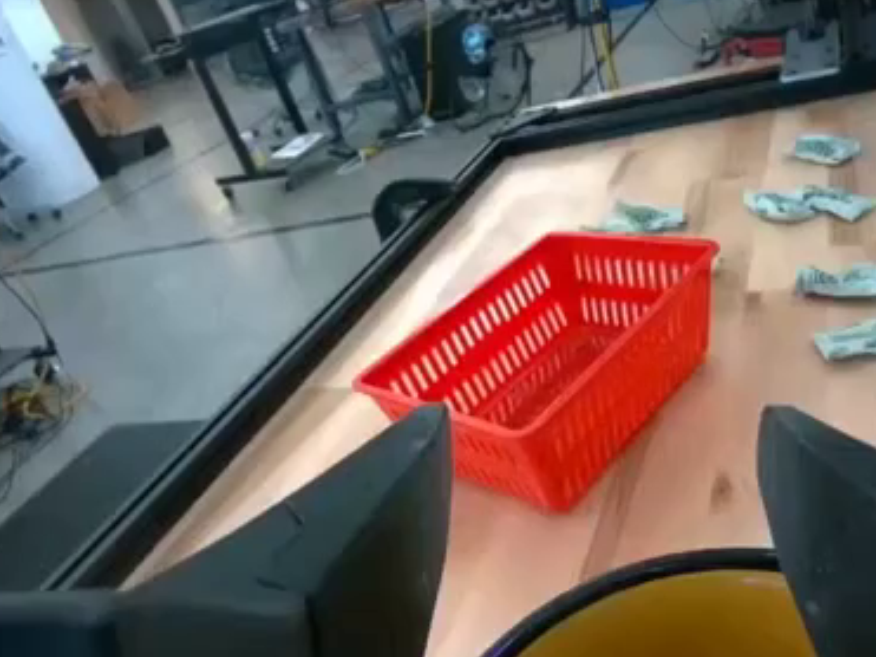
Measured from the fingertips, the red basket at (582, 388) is 19.7 centimeters away.
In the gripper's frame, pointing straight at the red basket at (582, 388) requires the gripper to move down.
